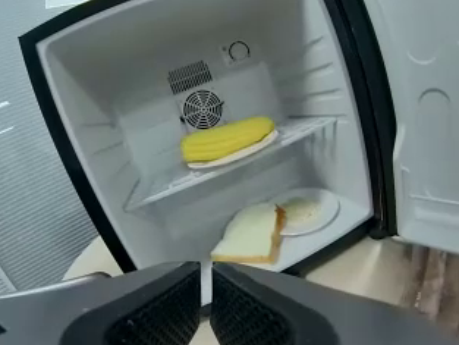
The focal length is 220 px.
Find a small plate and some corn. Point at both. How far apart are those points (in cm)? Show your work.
Small plate: at (310, 212), depth ~ 36.9 cm
Corn: at (226, 138), depth ~ 32.6 cm
Difference in the image plane ~ 20.0 cm
Depth difference = 36.9 - 32.6 = 4.3 cm
Distance = sqrt(difference in the image plane**2 + depth difference**2) = sqrt(20.0**2 + 4.3**2) = 20.5 cm
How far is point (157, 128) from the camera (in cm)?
43.9
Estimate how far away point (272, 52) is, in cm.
40.7
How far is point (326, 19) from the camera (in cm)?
25.2
